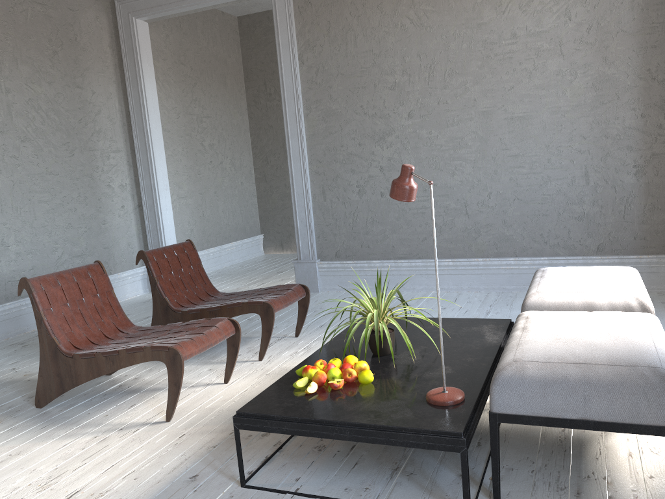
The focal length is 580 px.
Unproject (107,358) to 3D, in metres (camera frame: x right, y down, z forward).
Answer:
(-1.23, 0.54, 2.84)

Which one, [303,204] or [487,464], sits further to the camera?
[303,204]

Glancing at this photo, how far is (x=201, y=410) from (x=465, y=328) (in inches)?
54.2

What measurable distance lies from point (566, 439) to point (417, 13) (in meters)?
3.63

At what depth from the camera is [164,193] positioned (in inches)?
237

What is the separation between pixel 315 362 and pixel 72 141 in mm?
4066

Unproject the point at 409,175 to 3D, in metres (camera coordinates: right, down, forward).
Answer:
(0.18, -0.26, 2.00)

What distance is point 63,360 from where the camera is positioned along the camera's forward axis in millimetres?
2955

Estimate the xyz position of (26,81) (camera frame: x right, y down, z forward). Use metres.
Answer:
(-2.80, -1.43, 4.88)

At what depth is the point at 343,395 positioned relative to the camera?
2.16 meters

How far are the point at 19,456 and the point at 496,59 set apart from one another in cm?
406

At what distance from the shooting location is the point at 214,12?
7408 mm

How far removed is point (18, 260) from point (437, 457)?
4086 millimetres

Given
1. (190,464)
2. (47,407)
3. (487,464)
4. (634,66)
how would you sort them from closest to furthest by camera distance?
(487,464) < (190,464) < (47,407) < (634,66)

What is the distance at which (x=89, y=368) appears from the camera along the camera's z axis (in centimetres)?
290

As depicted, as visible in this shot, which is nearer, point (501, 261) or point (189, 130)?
point (501, 261)

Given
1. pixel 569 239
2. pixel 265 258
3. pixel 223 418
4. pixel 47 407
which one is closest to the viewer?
pixel 223 418

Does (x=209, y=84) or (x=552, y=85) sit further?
(x=209, y=84)

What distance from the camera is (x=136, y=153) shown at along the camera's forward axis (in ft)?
19.5

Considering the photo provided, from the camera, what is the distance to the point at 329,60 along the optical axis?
16.5 ft

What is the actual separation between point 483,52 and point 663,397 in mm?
3522

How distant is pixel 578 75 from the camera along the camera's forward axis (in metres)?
4.34

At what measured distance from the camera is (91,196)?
5492 millimetres
